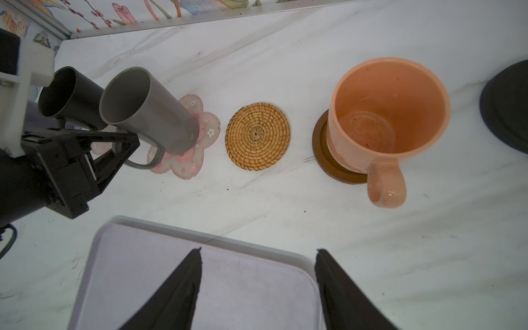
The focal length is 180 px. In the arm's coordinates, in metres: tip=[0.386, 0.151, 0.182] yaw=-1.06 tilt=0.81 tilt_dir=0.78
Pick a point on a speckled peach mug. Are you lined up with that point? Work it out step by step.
Speckled peach mug: pixel (388, 114)
Where the gripper would land if lowered straight down: (291, 238)
Gap right in the image ≈ 0.125 m
Gap up in the image ≈ 0.135 m
Image right, in the arm's axes = (cos(yaw), sin(yaw)) = (cos(-1.06), sin(-1.06)) = (0.489, -0.872)
Image up, in the arm's axes = (-sin(yaw), cos(yaw)) = (0.872, 0.489)
Move = gap right × image right + gap up × image up = 0.125 × (0.489, -0.872) + 0.135 × (0.872, 0.489) = (0.179, -0.043) m
New position = tip + move = (0.386, 0.151) + (0.179, -0.043) = (0.565, 0.108) m
Distance to move = √(0.179² + (-0.043)²) = 0.184 m
Lined up (within 0.02 m)? 0.184 ≥ 0.02, so no
